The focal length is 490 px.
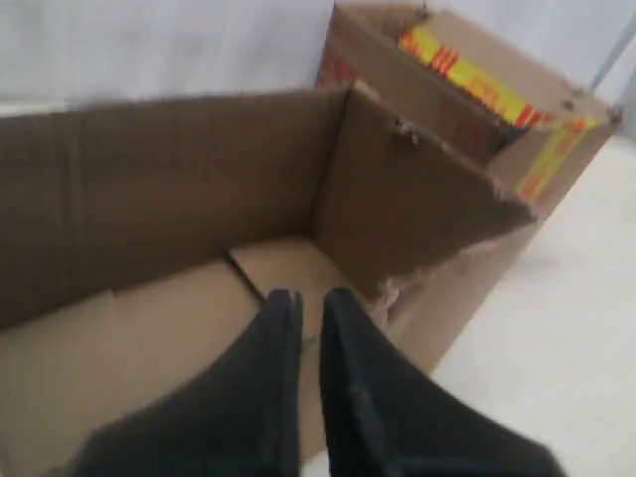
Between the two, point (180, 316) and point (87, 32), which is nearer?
point (180, 316)

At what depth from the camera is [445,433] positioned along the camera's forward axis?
5.9cm

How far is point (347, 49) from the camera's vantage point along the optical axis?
23.66 inches

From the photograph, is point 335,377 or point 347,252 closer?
point 335,377

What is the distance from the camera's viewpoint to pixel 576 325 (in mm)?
522

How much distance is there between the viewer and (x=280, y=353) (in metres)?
0.083

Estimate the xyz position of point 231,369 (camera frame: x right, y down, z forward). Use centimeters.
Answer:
(-1.3, 2.4, 7.7)

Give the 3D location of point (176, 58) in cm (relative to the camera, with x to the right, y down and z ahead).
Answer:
(-19.4, -22.0, 68.4)

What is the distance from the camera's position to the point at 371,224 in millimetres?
452

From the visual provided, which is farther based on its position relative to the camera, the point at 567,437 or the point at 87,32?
the point at 87,32

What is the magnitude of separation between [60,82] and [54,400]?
1.546 ft

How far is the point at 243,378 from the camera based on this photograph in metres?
0.074

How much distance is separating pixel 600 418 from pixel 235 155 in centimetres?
39.2

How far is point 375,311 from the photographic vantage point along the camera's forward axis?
22.3 cm

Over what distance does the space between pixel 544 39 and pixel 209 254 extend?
0.734m

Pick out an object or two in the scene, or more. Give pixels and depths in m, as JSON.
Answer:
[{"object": "plain box", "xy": [149, 188], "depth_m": 0.379}]

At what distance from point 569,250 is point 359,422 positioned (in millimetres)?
649

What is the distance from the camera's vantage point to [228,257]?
478 millimetres
